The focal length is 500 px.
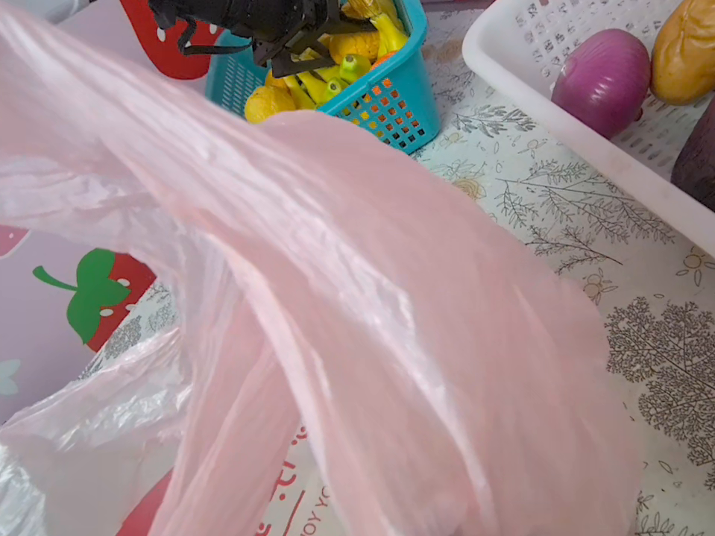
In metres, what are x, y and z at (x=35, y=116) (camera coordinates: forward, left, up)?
(0.082, 0.047, 0.021)

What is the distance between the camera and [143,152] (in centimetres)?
7.7

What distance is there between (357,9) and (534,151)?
24.0 centimetres

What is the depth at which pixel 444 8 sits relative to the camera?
0.644 m

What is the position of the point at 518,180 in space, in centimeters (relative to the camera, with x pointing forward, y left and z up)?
(40.0, -13.5, 6.8)

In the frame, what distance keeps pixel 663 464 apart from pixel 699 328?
0.245 feet

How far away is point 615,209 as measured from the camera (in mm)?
330

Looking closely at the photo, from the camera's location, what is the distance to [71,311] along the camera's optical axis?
0.707 m

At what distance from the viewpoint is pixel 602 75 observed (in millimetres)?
311

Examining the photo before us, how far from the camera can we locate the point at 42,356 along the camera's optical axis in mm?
704

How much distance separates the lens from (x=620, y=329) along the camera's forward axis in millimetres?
287

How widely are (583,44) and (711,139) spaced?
0.115 meters

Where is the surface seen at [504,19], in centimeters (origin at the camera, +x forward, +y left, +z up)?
(35.1, -10.8, 16.8)

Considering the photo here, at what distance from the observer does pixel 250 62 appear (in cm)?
70.4

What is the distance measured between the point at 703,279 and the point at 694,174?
5.8 cm

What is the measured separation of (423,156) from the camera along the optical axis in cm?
49.0

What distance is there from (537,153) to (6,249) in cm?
61.1
